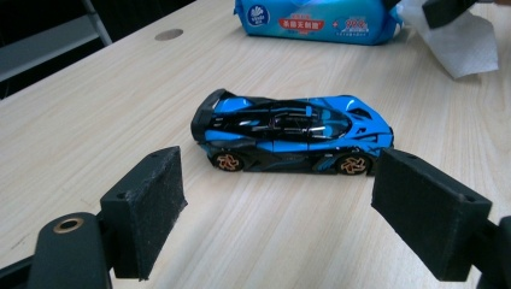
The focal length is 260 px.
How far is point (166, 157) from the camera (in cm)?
8.9
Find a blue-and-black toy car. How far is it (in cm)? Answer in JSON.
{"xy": [316, 135], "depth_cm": 18.7}
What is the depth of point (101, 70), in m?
0.37
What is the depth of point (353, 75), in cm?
28.2
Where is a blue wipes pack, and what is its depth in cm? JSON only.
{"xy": [345, 21], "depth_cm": 31.5}
